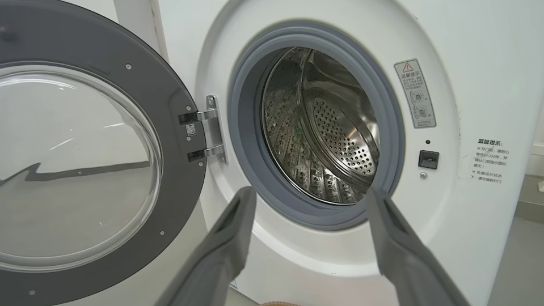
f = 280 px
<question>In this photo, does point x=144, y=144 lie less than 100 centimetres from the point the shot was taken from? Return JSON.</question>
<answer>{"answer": true}</answer>
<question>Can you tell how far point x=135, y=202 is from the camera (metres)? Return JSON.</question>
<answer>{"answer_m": 0.501}</answer>
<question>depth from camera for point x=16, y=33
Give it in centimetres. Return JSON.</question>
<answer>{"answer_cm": 38.3}</answer>
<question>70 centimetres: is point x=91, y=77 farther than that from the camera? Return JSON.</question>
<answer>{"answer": false}</answer>
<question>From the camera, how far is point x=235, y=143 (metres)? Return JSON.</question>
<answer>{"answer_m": 0.555}</answer>
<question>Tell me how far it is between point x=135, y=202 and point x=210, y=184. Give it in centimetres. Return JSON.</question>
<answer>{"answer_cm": 16.3}</answer>
